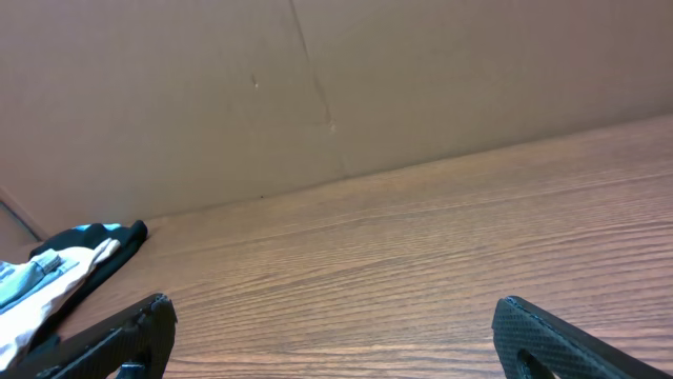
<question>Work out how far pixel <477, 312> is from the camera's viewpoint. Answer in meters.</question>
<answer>roughly 0.306 m</answer>
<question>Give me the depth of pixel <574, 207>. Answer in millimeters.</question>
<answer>roughly 392 mm</answer>
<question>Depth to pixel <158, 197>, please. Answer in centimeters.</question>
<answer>roughly 73.7 cm</answer>
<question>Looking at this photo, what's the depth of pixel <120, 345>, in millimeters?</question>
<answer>roughly 72 mm</answer>
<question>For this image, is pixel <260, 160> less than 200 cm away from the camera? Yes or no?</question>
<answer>yes</answer>
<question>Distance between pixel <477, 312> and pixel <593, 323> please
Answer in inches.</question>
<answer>roughly 3.3 in</answer>
